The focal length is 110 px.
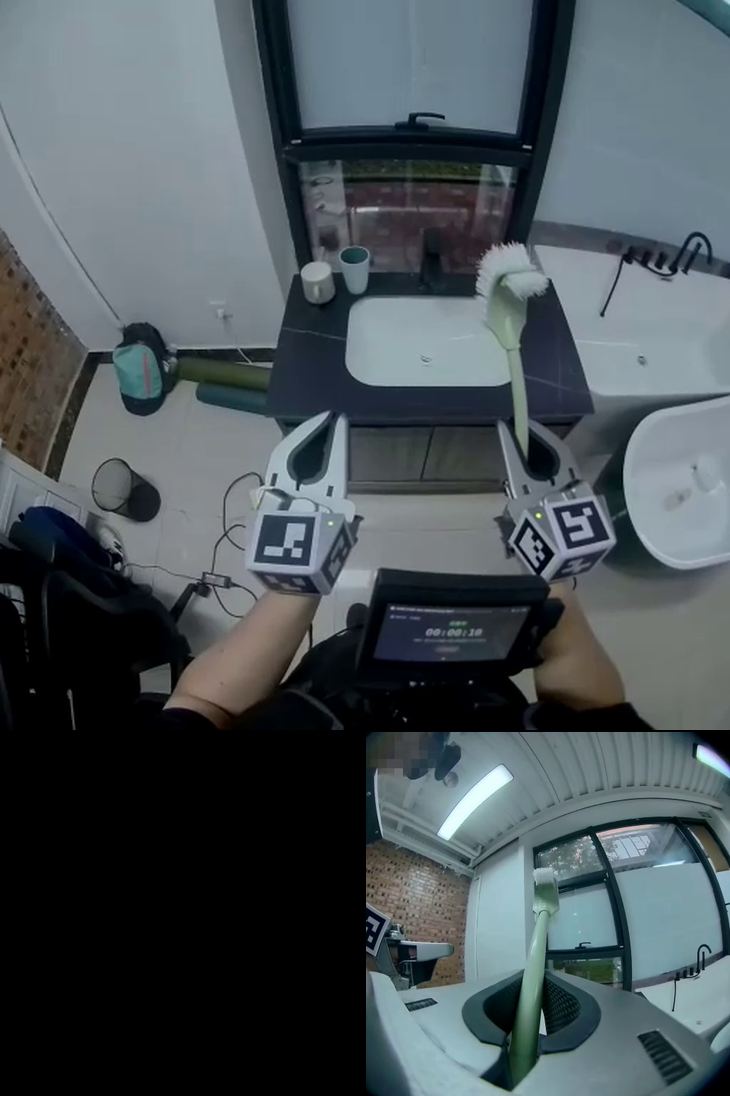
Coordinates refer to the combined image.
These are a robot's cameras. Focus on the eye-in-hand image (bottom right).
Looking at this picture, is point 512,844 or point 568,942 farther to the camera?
point 512,844

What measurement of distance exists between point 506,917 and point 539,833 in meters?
3.060

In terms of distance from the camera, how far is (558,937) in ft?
8.648

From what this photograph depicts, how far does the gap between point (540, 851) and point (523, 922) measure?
2676mm

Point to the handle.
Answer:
(533,966)

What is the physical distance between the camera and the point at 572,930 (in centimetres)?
254.3

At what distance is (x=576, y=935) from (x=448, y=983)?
514.6cm

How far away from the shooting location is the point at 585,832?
3026 mm

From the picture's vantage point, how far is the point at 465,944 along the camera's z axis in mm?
3711

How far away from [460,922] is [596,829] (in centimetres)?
630.9

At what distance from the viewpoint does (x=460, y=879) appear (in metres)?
3.928

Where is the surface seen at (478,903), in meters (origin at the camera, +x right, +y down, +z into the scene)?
(-2.695, -0.436, 3.635)

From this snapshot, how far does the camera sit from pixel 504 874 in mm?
3225

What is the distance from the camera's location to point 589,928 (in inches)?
95.15

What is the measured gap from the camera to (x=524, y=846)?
3041mm

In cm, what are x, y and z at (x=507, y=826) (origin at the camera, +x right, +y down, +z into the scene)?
(-140.2, -329.6, 317.7)

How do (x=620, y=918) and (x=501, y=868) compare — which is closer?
(x=620, y=918)
